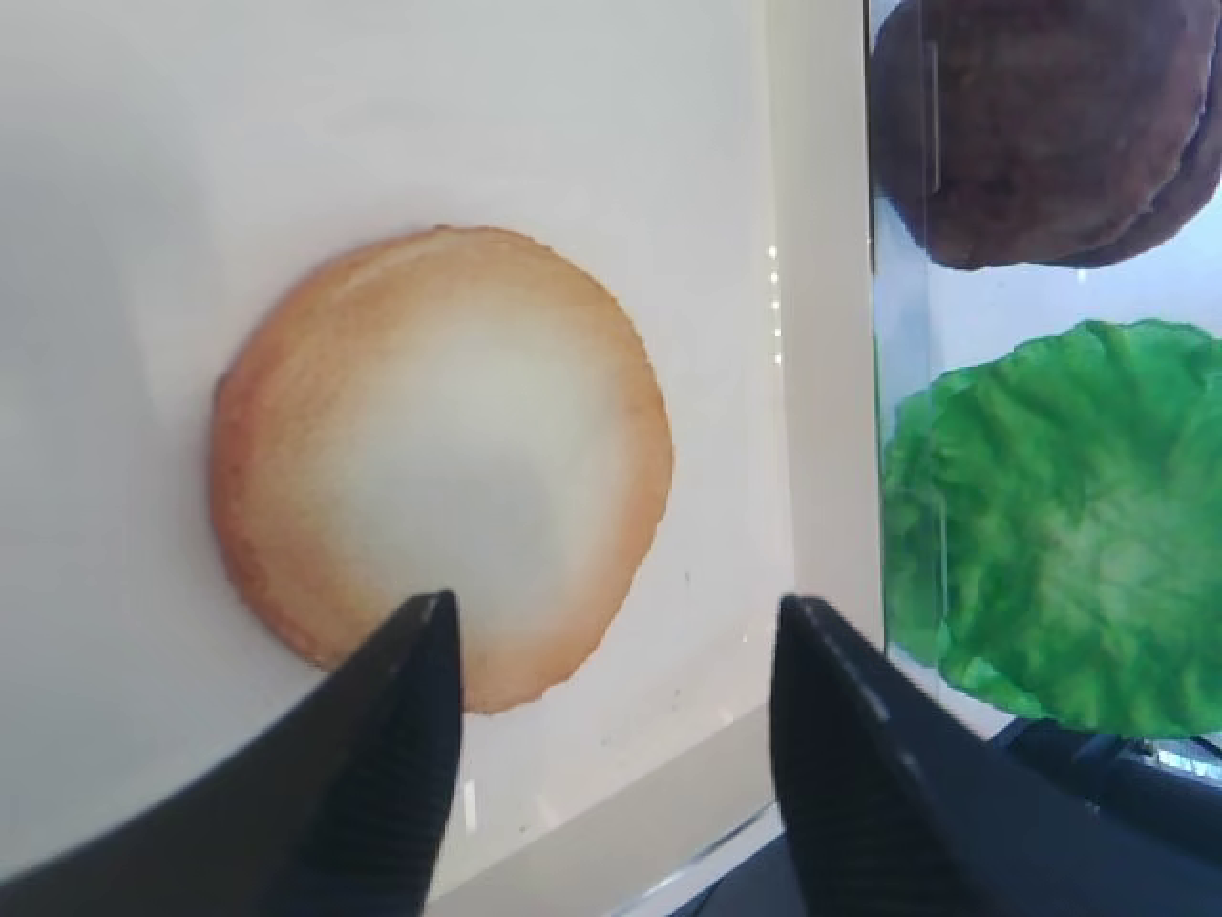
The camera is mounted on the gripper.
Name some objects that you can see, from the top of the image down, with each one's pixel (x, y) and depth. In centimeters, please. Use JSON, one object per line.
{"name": "brown meat patty", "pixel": [1007, 132], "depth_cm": 23.3}
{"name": "white tray", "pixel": [168, 170], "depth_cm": 15.1}
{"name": "white round bread slice", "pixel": [472, 413], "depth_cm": 17.7}
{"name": "green lettuce", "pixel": [1053, 507], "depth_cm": 26.9}

